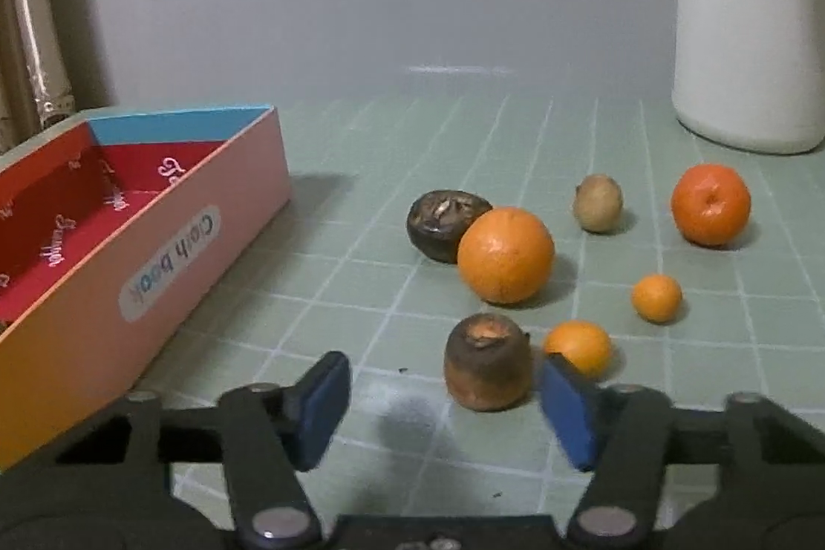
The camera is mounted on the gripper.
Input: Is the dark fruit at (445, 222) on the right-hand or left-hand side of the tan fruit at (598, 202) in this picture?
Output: left
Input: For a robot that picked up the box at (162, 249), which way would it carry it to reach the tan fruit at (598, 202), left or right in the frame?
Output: right
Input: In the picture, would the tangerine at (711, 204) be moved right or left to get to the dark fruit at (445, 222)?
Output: left
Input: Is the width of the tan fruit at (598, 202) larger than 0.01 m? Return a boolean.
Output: true
